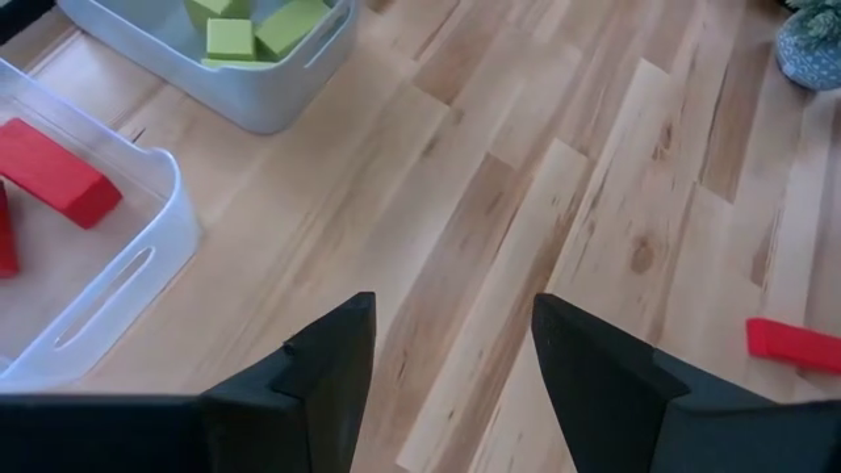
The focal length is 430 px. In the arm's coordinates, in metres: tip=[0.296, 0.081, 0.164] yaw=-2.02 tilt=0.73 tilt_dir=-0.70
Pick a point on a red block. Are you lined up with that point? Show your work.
Red block: pixel (40, 164)
Going straight down, the gripper lands at: (380, 363)
Gap right in the picture ≈ -0.200 m
Gap up in the picture ≈ 0.102 m
Picture right, in the arm's axes = (cos(yaw), sin(yaw)) = (cos(-2.02), sin(-2.02)) = (-0.434, -0.901)
Picture up, in the arm's axes = (-sin(yaw), cos(yaw)) = (0.901, -0.434)
Move = gap right · picture right + gap up · picture up = -0.200 · (-0.434, -0.901) + 0.102 · (0.901, -0.434) = (0.179, 0.136) m
Goal = tip + move = (0.296, 0.081) + (0.179, 0.136) = (0.475, 0.217) m
Distance to move = √(0.179² + 0.136²) = 0.225 m
Lined up (within 0.02 m)? 0.225 ≥ 0.02, so no
